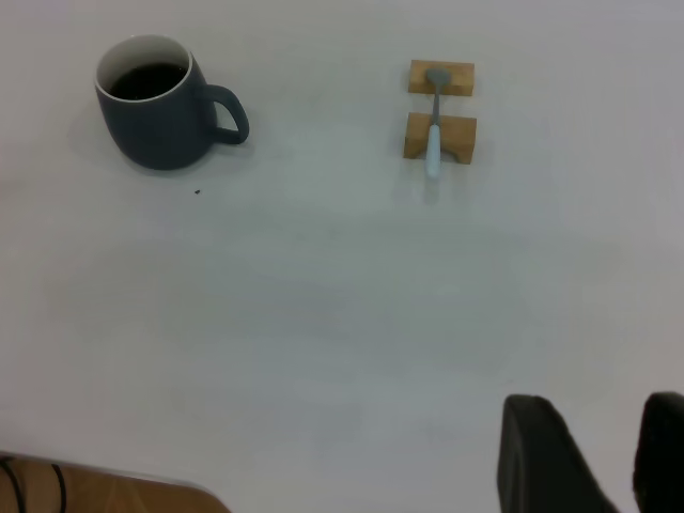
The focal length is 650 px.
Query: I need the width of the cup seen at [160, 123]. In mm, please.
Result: 93 mm, roughly.
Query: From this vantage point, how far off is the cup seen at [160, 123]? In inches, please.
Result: 21.1 in, roughly.
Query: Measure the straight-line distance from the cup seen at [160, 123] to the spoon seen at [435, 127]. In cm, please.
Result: 22.7 cm
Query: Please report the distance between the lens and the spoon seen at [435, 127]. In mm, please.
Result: Roughly 548 mm from the viewpoint.
